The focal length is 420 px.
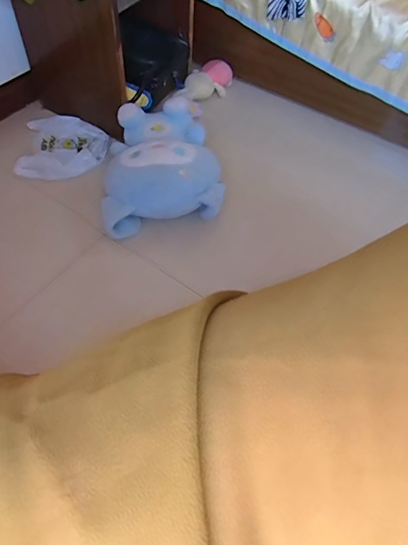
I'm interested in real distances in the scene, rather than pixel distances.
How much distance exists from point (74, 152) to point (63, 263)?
1.268ft

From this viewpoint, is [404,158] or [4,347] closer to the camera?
[4,347]

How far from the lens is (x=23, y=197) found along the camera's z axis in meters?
1.227

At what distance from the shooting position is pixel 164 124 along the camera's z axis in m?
1.268

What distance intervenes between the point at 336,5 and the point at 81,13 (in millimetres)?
790

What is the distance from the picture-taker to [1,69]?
53.28 inches

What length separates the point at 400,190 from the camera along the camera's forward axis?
154.4cm

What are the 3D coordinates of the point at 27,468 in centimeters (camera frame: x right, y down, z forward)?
(-4.3, 4.7, 10.3)

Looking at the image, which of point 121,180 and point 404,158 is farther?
point 404,158

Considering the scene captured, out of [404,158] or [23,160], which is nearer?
[23,160]

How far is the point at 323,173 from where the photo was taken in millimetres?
1602

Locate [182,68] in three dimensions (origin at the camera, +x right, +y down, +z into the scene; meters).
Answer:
(-0.078, -0.758, 1.488)

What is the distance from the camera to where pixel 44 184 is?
1267 mm

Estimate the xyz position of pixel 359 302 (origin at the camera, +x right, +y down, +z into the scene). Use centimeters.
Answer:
(3.9, 0.7, 10.5)

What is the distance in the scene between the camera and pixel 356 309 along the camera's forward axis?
0.104 metres

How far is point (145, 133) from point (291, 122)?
0.667 m

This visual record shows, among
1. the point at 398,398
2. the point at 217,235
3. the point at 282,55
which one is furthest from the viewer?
the point at 282,55

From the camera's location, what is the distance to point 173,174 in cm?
112.7

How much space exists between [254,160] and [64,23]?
81.2 centimetres

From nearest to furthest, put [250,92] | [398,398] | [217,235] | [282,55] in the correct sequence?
[398,398] → [217,235] → [282,55] → [250,92]

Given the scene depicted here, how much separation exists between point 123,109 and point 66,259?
50.3 centimetres

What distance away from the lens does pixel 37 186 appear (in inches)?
49.60

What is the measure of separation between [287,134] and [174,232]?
0.731 meters
